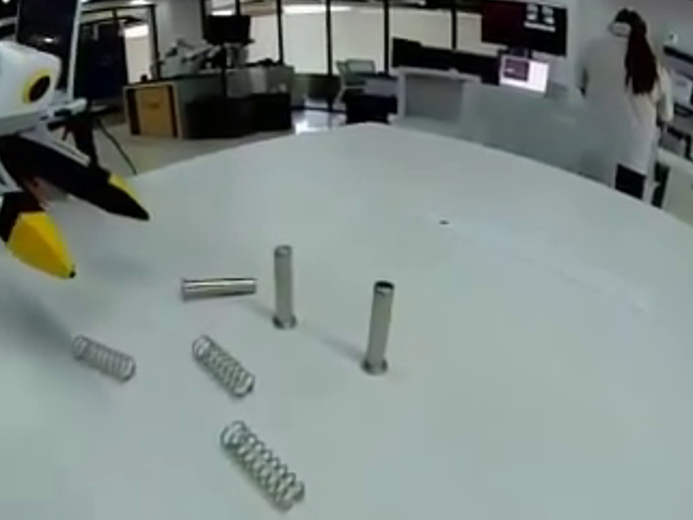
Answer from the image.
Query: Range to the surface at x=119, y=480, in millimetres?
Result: approximately 186 millimetres
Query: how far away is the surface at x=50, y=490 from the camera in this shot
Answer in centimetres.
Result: approximately 17.1 centimetres
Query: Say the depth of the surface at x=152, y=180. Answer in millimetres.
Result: approximately 681 millimetres
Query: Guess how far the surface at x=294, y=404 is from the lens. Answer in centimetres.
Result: approximately 24.9 centimetres
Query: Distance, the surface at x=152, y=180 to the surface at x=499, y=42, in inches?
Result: approximately 126.3 inches
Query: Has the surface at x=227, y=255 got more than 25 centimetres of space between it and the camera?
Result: yes
